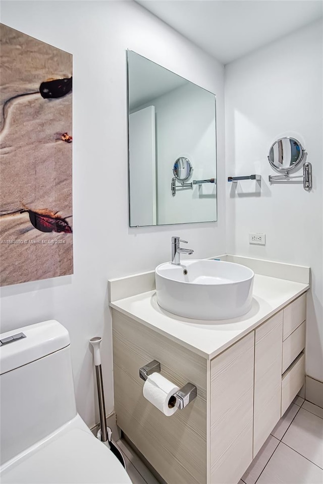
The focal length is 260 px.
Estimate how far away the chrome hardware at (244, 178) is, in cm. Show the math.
Opposite edges: (227, 179), (261, 177)
Physical span ≈ 22.8 cm
Apparent span = √((261 − 227)² + (179 − 177)²) = 34 px
Depth = focal length × physical span ÷ apparent span = 260 × 22.8 ÷ 34 = 174.4 cm
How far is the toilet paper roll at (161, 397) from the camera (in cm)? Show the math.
Opposite edges: (144, 381), (178, 409)
Physical span ≈ 15.6 cm
Apparent span = √((178 − 144)² + (409 − 381)²) = 44 px
Depth = focal length × physical span ÷ apparent span = 260 × 15.6 ÷ 44 = 92.2 cm
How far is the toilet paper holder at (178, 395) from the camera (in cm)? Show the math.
Opposite edges: (139, 369), (190, 402)
Physical span ≈ 21.3 cm
Apparent span = √((190 − 139)² + (402 − 369)²) = 61 px
Depth = focal length × physical span ÷ apparent span = 260 × 21.3 ÷ 61 = 90.8 cm
